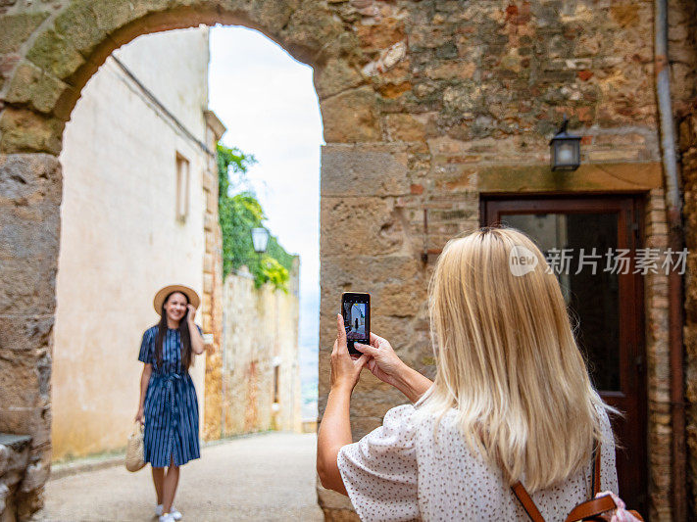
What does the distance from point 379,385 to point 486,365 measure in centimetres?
214

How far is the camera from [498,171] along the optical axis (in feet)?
10.6

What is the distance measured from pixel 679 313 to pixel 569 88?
4.36 feet

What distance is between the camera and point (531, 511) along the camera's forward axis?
1.01 metres

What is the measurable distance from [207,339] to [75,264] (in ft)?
10.2

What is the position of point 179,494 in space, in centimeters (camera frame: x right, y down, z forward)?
(-118, 164, 416)

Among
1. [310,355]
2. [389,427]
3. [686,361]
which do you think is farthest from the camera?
[310,355]

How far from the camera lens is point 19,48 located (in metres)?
3.58

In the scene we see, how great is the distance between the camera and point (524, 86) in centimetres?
329

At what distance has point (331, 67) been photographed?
131 inches

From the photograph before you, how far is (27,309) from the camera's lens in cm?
353

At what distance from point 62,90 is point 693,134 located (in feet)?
11.7

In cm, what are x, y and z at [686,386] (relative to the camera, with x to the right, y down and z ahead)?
(174, 65, 312)

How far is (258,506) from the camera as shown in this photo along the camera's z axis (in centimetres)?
385

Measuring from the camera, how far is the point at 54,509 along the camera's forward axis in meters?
3.75

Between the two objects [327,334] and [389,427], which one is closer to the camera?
[389,427]

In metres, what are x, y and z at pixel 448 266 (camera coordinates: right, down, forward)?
(0.19, 0.01, 1.13)

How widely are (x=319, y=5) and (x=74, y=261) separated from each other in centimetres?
332

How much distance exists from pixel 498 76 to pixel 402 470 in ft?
8.91

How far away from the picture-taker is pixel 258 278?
1056cm

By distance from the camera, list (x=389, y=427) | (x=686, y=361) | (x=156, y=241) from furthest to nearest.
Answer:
(x=156, y=241), (x=686, y=361), (x=389, y=427)

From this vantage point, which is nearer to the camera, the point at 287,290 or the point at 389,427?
the point at 389,427

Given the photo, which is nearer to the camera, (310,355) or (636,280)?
(636,280)
